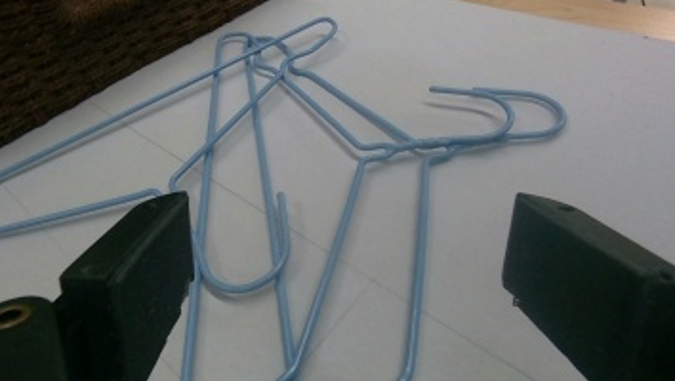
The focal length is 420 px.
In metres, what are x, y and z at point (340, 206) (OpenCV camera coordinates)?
(0.001, 0.009, 0.241)

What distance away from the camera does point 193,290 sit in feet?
0.678

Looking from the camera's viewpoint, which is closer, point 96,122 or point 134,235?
point 134,235

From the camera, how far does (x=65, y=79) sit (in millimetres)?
321

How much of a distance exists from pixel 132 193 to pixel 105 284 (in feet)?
0.732

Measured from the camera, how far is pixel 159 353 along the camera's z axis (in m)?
0.076

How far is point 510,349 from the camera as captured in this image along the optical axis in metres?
0.179

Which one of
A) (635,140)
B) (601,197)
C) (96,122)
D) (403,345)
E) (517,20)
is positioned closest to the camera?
(403,345)

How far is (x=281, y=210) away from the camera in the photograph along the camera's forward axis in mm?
240

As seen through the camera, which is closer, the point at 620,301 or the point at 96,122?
the point at 620,301

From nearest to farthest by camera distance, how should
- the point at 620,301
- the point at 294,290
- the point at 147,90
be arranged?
1. the point at 620,301
2. the point at 294,290
3. the point at 147,90

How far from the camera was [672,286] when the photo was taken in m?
0.065

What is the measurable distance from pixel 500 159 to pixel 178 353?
20.8 centimetres

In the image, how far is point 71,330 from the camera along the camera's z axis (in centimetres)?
6.2

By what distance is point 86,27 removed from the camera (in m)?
0.317

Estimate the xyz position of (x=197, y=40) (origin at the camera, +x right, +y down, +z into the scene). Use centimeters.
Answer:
(-13.6, -14.5, 39.3)

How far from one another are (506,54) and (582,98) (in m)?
0.070

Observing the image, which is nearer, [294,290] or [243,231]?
[294,290]

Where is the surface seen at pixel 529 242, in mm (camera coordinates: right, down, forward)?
(40, 11, 90)

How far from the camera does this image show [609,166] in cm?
24.5

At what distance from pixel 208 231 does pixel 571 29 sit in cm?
32.7

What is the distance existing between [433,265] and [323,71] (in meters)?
0.196
